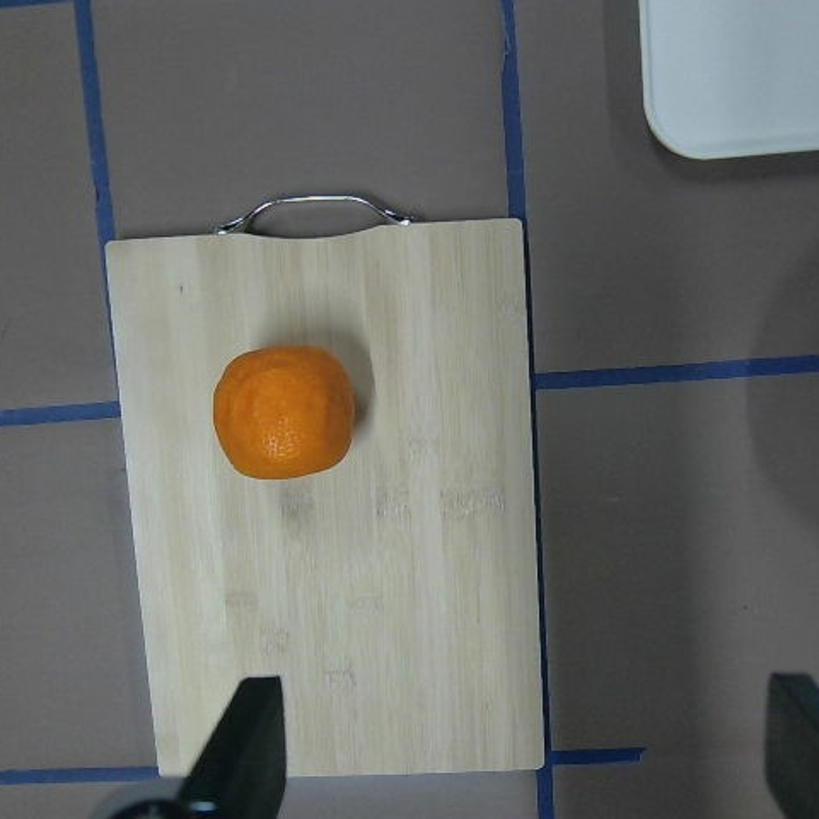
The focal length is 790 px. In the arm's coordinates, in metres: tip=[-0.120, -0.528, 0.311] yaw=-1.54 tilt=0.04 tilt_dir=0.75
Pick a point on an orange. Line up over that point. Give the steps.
Orange: pixel (285, 412)
Where the gripper would land: (496, 468)
Error right in the picture ≈ -0.105 m
Error up in the picture ≈ 0.040 m
Picture right, in the arm's axes = (cos(yaw), sin(yaw)) = (cos(-1.54), sin(-1.54)) = (0.031, -1.000)
Picture up, in the arm's axes = (-sin(yaw), cos(yaw)) = (1.000, 0.031)
Move = error right × picture right + error up × picture up = -0.105 × (0.031, -1.000) + 0.040 × (1.000, 0.031) = (0.037, 0.106) m
New position = tip + move = (-0.120, -0.528) + (0.037, 0.106) = (-0.083, -0.422) m
Length of the move = √(0.037² + 0.106²) = 0.112 m
Lined up to begin with (within 0.02 m)? 0.112 ≥ 0.02, so no
